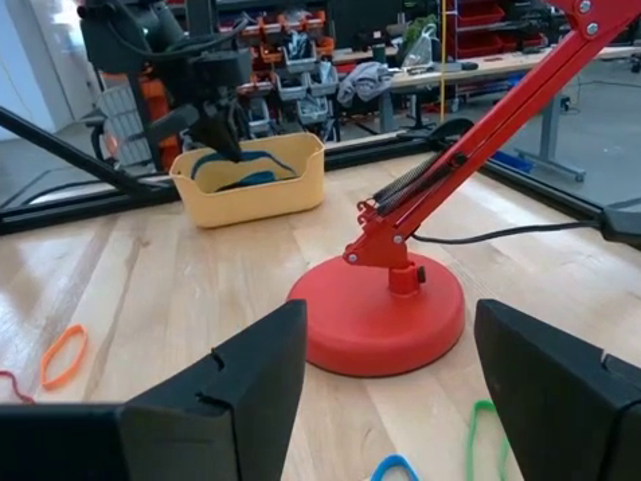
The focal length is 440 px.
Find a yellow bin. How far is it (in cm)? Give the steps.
Pixel: (286, 196)
Edge pixels: (180, 193), (323, 167)
Apparent span = √((323 − 180)² + (193 − 167)²) = 145 px
Real span ≈ 18.4 cm
Depth = focal length × real span / apparent span = 440 × 18.4 / 145 = 55.8 cm
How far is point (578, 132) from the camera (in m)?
3.631
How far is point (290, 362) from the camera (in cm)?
8.7
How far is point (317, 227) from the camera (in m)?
0.546
